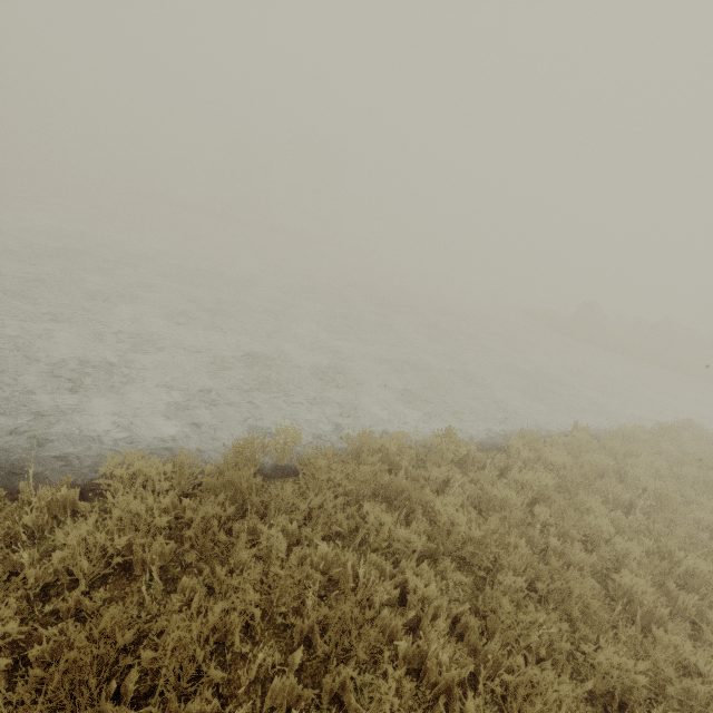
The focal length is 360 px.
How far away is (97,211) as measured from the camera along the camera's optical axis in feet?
95.2

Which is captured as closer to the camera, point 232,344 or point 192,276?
point 232,344

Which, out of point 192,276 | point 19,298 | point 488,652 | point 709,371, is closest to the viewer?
point 488,652

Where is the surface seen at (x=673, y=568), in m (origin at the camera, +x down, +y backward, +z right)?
(3.04, -5.10, 4.54)

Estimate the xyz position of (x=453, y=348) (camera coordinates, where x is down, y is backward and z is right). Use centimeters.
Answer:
(-36, -1536, 420)

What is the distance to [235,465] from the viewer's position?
15.9ft

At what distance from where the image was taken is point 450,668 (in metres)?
3.11

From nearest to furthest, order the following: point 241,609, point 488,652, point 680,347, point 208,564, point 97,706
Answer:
point 97,706
point 241,609
point 488,652
point 208,564
point 680,347

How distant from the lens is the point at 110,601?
317 centimetres

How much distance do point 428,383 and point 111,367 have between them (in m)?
7.88

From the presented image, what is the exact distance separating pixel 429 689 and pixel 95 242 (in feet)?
68.8

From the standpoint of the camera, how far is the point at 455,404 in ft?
31.7

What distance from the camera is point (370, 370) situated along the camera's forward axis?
10.5m

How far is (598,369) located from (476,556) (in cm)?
1892

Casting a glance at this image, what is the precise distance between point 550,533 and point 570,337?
26.6 meters

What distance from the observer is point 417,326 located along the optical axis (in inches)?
683

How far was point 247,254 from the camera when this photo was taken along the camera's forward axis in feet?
87.7

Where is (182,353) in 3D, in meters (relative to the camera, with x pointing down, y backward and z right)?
(-0.07, -8.42, -4.12)

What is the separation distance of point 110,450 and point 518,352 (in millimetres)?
17357

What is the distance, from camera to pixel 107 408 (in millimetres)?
5867

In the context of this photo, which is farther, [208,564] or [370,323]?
[370,323]

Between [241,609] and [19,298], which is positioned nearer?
[241,609]

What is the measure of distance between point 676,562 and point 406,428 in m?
4.65
